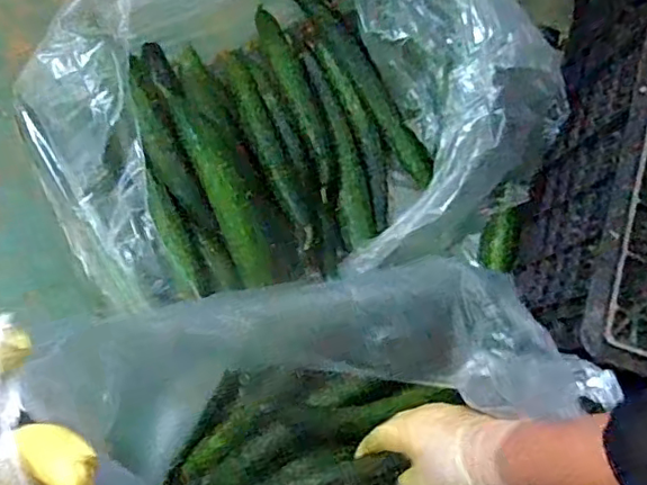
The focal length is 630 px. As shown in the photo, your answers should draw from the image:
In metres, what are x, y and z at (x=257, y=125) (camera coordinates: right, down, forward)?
(-0.078, -0.135, 0.729)

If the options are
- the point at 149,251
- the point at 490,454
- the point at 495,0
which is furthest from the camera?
the point at 495,0

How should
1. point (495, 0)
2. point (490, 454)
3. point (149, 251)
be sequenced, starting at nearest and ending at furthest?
point (490, 454) → point (149, 251) → point (495, 0)

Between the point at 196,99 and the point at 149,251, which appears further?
the point at 196,99

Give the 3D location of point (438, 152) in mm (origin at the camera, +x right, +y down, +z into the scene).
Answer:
(127, -100, 716)

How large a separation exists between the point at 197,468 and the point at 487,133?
18.34 inches

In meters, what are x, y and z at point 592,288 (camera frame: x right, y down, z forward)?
(0.238, 0.041, 0.579)

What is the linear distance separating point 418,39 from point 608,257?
1.011ft

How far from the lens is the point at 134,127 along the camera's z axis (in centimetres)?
59.9

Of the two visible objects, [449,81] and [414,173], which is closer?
[449,81]

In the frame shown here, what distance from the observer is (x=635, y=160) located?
0.61 meters

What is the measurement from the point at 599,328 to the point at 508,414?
122mm

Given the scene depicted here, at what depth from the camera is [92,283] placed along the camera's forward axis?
65.2cm

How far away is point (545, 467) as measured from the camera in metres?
0.48

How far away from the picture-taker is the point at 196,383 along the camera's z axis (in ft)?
2.13

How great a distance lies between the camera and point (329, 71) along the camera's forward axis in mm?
800

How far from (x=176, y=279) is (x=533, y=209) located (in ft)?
1.41

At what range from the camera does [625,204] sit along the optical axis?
593 mm

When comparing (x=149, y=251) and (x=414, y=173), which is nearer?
(x=149, y=251)

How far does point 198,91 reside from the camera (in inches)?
27.99

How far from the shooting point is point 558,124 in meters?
0.74

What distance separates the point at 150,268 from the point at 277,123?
0.845 ft

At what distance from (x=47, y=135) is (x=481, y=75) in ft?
1.50
